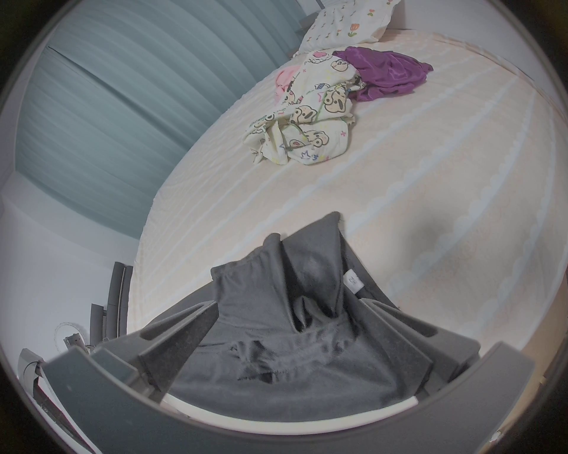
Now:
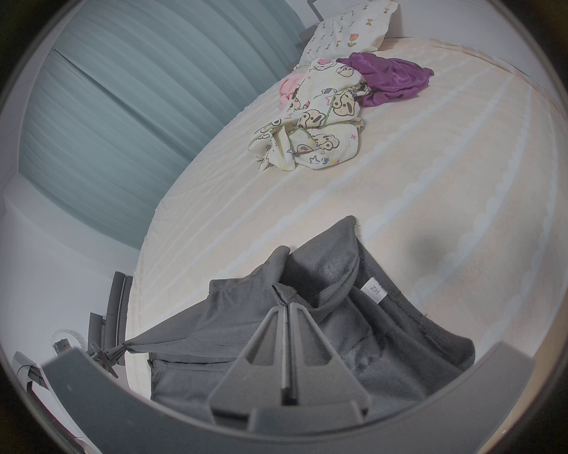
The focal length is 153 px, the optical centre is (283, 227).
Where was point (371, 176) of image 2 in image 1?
[358, 174]
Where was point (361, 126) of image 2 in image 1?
[353, 122]
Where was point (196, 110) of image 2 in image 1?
[193, 98]
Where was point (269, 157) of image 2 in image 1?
[263, 151]
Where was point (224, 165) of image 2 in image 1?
[221, 156]
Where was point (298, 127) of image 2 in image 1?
[290, 122]
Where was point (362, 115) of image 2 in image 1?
[355, 110]
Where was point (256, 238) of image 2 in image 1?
[249, 230]
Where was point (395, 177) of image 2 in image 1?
[381, 175]
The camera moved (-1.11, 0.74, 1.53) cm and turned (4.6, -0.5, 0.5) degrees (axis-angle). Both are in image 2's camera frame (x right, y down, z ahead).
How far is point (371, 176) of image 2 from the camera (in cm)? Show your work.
Match in image 1: (358, 174)
Lens distortion: too large to triangulate
Estimated depth ≈ 16.8 cm
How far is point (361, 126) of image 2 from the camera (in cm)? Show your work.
Match in image 1: (353, 122)
Lens distortion: too large to triangulate
Estimated depth ≈ 20.3 cm
